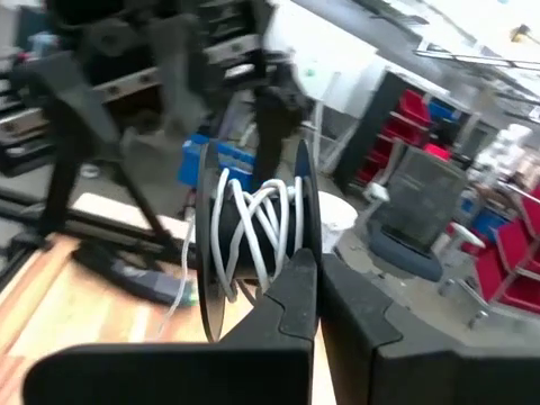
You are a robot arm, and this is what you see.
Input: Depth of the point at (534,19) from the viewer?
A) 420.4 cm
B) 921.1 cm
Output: A
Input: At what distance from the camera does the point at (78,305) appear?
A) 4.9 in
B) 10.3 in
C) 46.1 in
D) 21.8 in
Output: D
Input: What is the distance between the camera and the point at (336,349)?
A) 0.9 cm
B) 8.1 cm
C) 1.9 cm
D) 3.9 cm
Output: B
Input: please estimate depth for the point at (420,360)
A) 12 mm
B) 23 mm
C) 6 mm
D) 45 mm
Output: D
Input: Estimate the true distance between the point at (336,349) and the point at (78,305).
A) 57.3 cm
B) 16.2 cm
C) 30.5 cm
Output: A
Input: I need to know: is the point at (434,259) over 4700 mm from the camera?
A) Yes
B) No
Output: B
